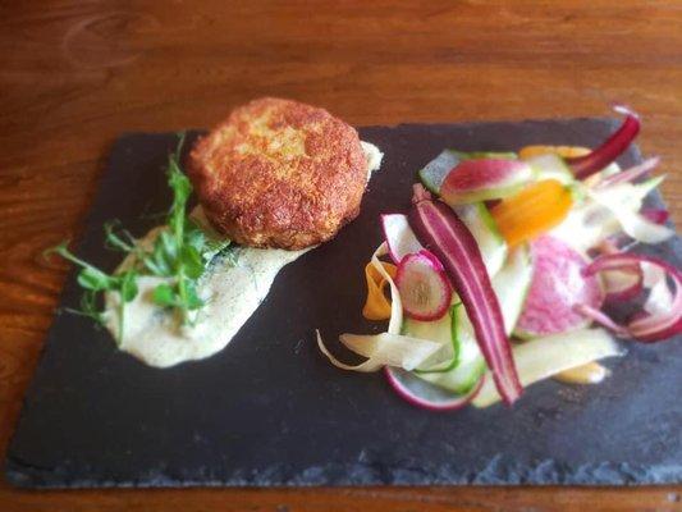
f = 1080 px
Measured from the camera, the herb garnish at <155, 261> is 41.7 cm away.
The depth of the crab cake at <279, 174> is 45.0 cm.
The camera sees the orange carrot slice at <532, 211> at a depth of 41.1 cm.
The orange carrot slice at <532, 211> and the crab cake at <279, 174> are 10.8 cm apart.
